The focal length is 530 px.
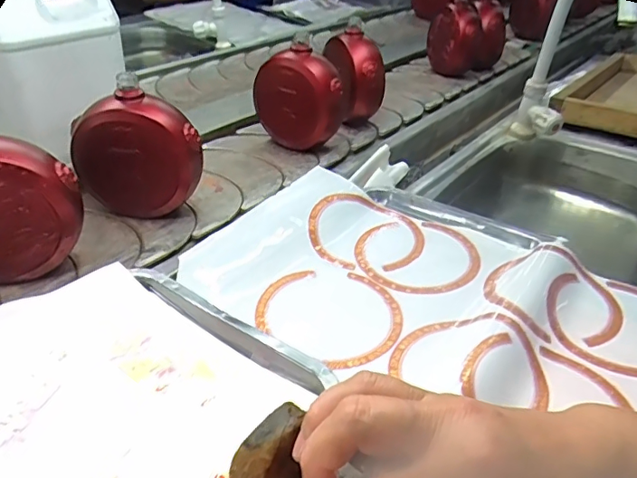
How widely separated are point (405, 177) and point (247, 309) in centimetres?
38.2

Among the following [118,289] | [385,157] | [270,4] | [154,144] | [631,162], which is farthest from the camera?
[270,4]

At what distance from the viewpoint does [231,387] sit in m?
0.38

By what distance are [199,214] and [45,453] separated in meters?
0.35

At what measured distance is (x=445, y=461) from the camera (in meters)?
0.20

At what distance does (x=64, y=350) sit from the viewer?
0.40 m

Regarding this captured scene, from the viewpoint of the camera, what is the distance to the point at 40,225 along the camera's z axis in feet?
1.60

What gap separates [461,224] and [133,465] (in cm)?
45.4

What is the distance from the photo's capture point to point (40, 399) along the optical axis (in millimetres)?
367

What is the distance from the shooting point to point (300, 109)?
76.5 centimetres

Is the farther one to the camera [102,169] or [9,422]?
[102,169]

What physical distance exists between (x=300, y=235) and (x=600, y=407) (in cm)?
39.8

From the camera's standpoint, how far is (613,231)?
2.591ft

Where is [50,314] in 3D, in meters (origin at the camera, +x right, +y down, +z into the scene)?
(-0.217, 0.061, 0.425)

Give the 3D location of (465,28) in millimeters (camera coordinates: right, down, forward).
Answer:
(296, -423, 1056)

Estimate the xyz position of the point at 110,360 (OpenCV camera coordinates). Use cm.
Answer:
(-15.7, 9.2, 39.8)

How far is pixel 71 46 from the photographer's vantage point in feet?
1.91

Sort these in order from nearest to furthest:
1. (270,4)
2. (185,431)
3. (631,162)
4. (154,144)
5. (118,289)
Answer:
(185,431), (118,289), (154,144), (631,162), (270,4)

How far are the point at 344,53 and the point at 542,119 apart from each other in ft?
1.17

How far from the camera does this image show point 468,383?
1.377ft

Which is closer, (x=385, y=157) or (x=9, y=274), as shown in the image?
(x=9, y=274)

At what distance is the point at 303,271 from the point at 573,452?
1.253 feet

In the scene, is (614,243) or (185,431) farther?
(614,243)
